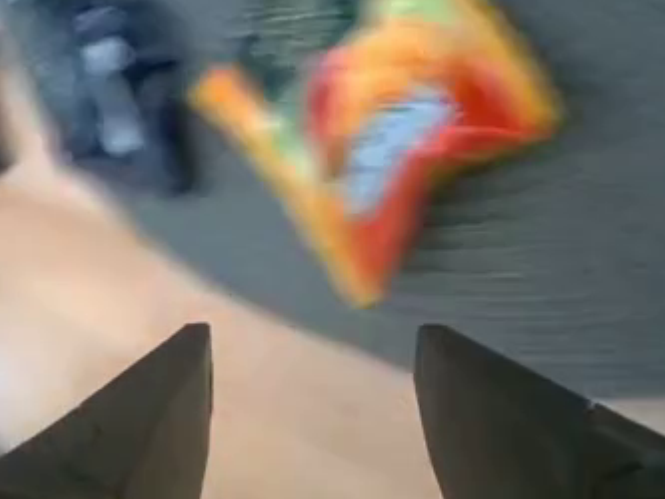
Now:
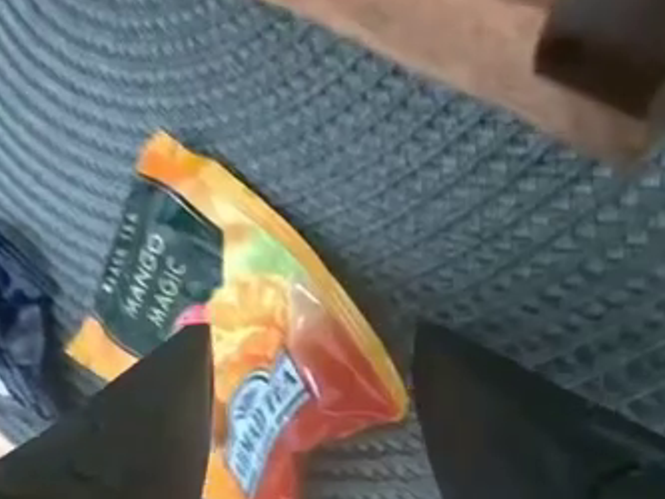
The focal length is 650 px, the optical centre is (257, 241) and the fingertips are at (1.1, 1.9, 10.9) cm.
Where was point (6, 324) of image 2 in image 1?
[133, 88]
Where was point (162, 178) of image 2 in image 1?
out of view
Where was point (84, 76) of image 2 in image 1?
out of view
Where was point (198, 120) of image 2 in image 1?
out of view
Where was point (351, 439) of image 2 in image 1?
[491, 166]
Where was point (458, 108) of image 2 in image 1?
out of view
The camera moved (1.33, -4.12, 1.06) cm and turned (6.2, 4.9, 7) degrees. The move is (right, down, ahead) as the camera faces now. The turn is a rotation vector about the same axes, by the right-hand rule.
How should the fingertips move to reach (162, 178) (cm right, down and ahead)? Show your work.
In image 1: out of view, so can't triangulate
Depth by eye: about 13.8 cm
Right of the camera = (x - centre x) * depth / focal length = (162 - 257) * 13.8 / 650 = -2.0 cm
Down from the camera = (y - centre y) * depth / focal length = (178 - 241) * 13.8 / 650 = -1.3 cm
Offset = (right, down, depth) - fingertips = (-2.0, -1.3, 13.8) - (1.1, 1.9, 10.9) = (-3.1, -3.2, 2.9) cm
Between the fingers? no
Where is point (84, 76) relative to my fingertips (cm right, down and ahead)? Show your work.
In image 1: out of view, so can't triangulate
Depth by eye: about 14.9 cm
Right of the camera = (x - centre x) * depth / focal length = (84 - 257) * 14.9 / 650 = -4.0 cm
Down from the camera = (y - centre y) * depth / focal length = (76 - 241) * 14.9 / 650 = -3.8 cm
Offset = (right, down, depth) - fingertips = (-4.0, -3.8, 14.9) - (1.1, 1.9, 10.9) = (-5.1, -5.7, 4.0) cm
Between the fingers? no
